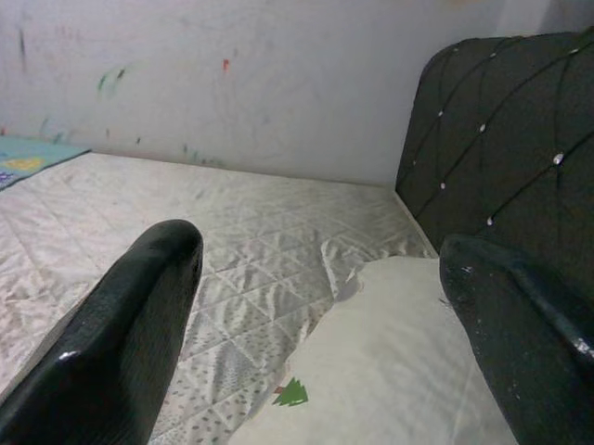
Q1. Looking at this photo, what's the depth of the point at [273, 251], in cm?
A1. Approximately 93.8 centimetres.

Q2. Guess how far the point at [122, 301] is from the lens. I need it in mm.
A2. Approximately 63 millimetres.

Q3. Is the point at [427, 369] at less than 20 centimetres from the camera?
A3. Nope.

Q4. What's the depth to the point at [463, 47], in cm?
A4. Approximately 111.8 centimetres.

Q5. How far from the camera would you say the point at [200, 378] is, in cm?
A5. Approximately 56.4 centimetres.

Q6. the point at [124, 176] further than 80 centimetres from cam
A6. Yep.

